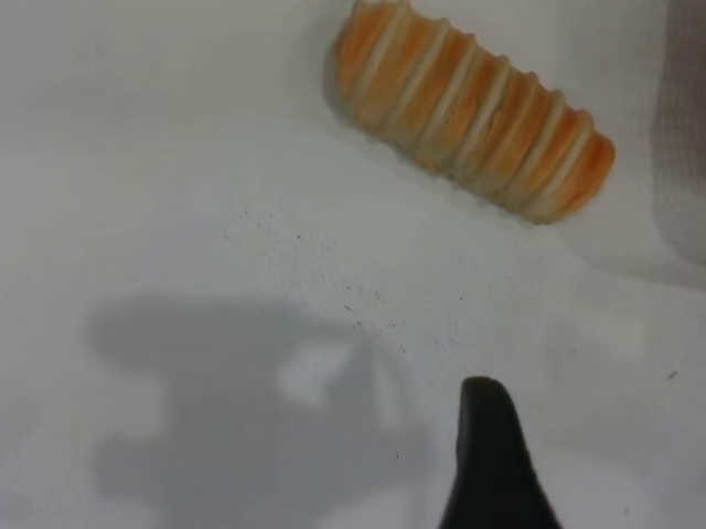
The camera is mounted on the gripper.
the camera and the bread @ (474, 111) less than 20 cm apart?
No.
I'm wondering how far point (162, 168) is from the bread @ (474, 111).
13.5 cm.
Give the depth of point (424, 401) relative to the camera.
29.8 cm.
